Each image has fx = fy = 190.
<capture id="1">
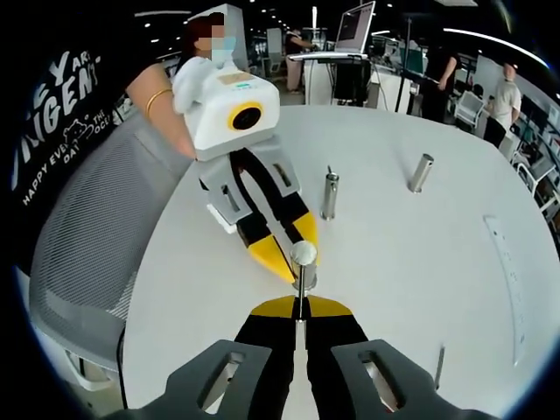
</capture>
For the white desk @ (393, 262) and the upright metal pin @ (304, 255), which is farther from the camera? the white desk
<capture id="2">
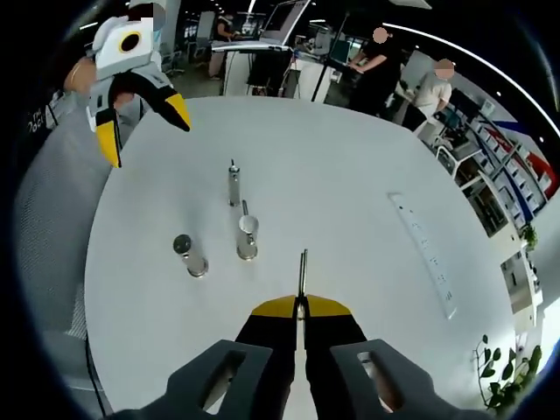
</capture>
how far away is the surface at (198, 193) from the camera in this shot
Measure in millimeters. 251 millimeters
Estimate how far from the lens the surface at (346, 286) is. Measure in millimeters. 225 millimeters
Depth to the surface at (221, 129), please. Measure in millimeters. 357 millimeters
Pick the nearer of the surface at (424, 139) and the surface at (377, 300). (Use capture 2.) the surface at (377, 300)
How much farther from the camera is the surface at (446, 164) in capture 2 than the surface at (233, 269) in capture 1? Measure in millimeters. 1430 millimeters
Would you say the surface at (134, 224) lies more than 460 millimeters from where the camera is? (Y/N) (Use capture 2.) N
